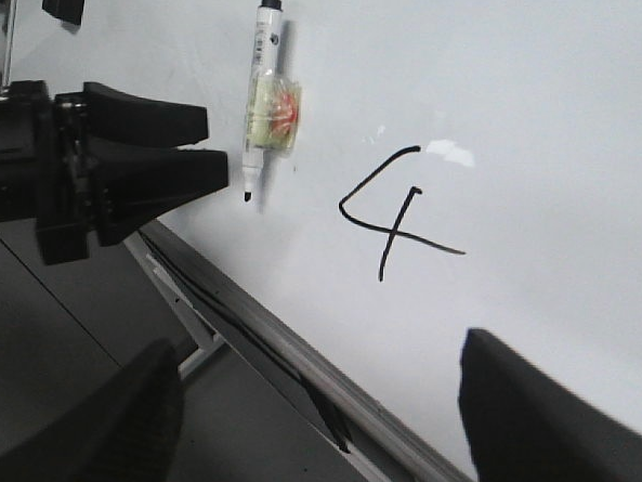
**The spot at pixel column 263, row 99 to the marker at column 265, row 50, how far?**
Straight-line distance, the spot at pixel column 263, row 99 to the marker at column 265, row 50: 30 mm.

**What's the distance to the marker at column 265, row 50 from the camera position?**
Measured from the camera, the marker at column 265, row 50 is 337 mm away.

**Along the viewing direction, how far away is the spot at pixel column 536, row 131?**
Looking through the camera, the spot at pixel column 536, row 131 is about 242 mm away.

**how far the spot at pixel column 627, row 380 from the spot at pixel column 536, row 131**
From the spot at pixel column 627, row 380 to the spot at pixel column 536, row 131 it is 113 mm.

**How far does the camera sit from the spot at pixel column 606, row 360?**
The spot at pixel column 606, row 360 has a depth from the camera of 226 mm.

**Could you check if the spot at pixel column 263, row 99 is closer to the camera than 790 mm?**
Yes.

